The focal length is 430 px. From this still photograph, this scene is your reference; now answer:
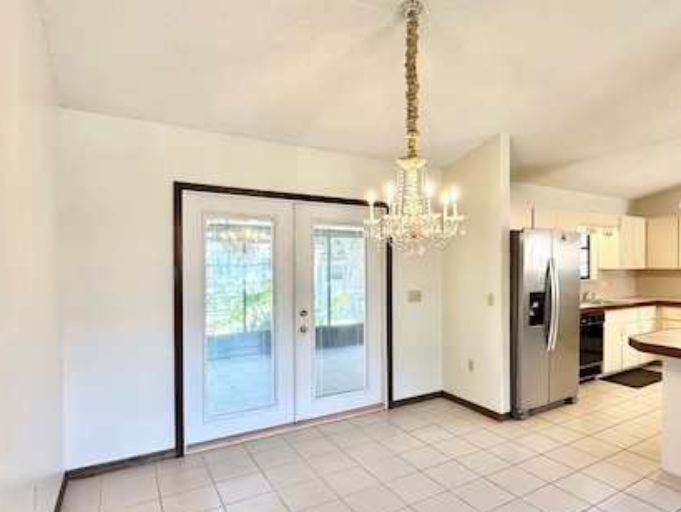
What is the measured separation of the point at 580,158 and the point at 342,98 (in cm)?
285

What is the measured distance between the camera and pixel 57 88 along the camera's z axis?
299 centimetres

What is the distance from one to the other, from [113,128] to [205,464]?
2497 mm

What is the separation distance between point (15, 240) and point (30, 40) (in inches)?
38.0

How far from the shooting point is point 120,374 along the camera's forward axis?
131 inches

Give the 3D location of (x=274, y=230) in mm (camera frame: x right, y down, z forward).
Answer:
(-525, -214, 3837)

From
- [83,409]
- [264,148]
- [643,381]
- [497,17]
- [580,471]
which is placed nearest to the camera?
[497,17]

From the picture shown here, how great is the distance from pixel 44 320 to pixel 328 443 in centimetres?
214

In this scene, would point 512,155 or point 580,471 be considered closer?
point 580,471

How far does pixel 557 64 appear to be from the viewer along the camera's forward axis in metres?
2.67

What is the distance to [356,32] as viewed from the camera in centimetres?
242

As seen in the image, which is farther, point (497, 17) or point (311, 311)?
point (311, 311)

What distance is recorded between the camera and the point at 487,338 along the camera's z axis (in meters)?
3.91

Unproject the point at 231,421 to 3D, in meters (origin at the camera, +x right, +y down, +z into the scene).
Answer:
(-0.85, 1.36, 3.69)

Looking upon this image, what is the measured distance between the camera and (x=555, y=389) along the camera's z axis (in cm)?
395

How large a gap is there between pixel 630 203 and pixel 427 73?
517 centimetres

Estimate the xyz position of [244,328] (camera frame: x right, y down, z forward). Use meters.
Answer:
(-0.75, 0.60, 3.73)

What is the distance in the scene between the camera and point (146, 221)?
3422mm

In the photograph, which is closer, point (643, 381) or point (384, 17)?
point (384, 17)

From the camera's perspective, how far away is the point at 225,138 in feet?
12.1

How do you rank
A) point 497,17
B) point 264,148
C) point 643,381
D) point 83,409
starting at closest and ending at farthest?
point 497,17 → point 83,409 → point 264,148 → point 643,381

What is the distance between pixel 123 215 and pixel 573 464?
3669 millimetres

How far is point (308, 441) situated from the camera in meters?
3.62
